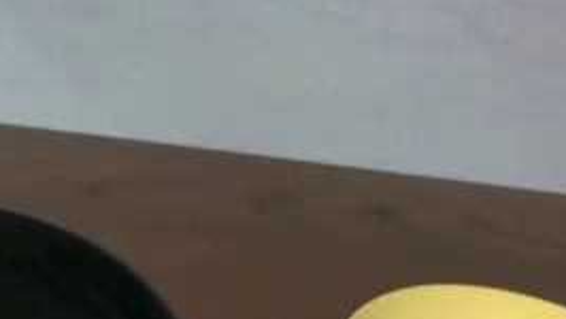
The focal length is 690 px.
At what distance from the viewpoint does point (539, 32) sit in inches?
23.06

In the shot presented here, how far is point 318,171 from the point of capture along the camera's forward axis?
0.601 meters

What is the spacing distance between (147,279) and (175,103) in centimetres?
22.1

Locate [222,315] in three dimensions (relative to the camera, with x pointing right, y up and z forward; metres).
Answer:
(-0.035, -0.092, 0.399)

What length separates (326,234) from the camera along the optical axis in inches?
19.91

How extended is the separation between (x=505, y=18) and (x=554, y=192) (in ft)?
0.525

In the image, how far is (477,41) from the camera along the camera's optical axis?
1.926ft

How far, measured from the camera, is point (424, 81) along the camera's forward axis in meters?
0.599

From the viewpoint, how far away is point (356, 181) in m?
0.593

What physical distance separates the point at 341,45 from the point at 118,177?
209mm

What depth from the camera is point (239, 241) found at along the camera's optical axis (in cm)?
47.8

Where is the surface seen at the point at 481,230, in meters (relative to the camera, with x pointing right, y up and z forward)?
(0.146, -0.055, 0.545)

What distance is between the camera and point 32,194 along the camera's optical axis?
49.5 cm

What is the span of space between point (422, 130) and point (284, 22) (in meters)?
0.149

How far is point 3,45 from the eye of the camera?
0.579 metres

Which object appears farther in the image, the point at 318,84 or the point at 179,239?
the point at 318,84

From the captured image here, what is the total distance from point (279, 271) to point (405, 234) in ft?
0.380

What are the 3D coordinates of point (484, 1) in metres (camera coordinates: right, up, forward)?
(0.149, 0.118, 0.574)

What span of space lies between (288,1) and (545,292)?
285mm
